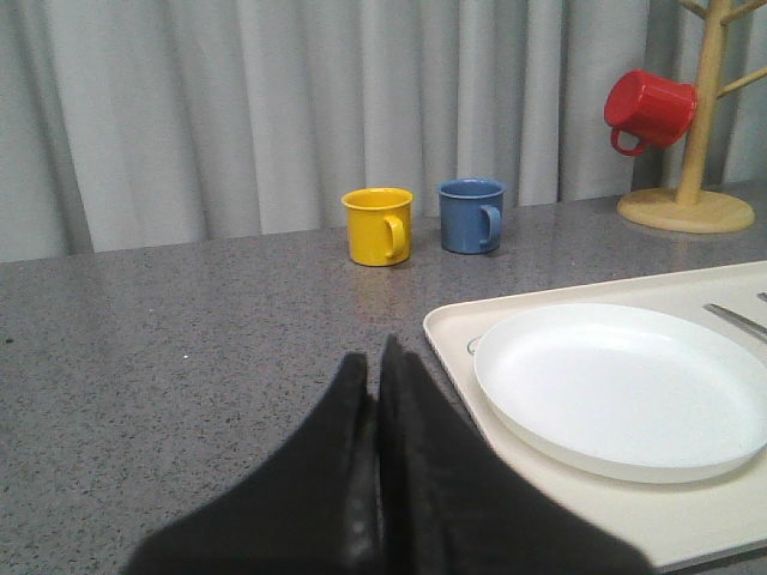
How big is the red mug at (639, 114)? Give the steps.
True size ≈ 10.0 cm
Edges: (605, 104), (687, 128)
Size in pixels = √((687 - 605)² + (128 - 104)²) = 85 px
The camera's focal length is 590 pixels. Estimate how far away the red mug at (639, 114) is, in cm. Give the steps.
Distance from the camera = focal length · true size / size in pixels = 590 · 10.0 / 85 = 69.4 cm
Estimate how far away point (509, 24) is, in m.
0.731
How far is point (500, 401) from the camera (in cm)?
39.4
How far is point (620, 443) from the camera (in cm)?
35.2
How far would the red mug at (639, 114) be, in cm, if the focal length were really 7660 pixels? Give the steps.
Distance from the camera = focal length · true size / size in pixels = 7660 · 10.0 / 85 = 901.2 cm
